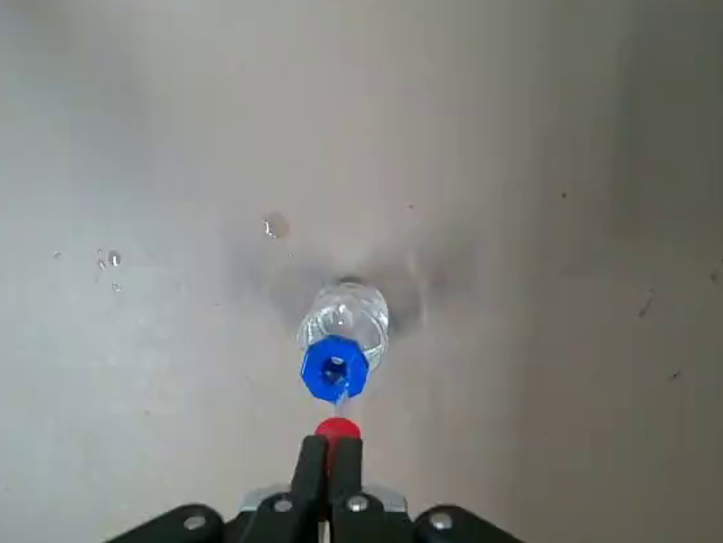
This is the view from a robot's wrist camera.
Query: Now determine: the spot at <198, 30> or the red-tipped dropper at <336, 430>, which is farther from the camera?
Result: The spot at <198, 30>
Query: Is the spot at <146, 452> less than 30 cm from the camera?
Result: No
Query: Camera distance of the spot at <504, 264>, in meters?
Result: 0.352 m
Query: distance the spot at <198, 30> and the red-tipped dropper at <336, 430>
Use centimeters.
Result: 29.6 cm
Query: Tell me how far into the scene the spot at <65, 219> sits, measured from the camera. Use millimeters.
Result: 369 mm
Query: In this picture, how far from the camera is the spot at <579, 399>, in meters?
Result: 0.367 m
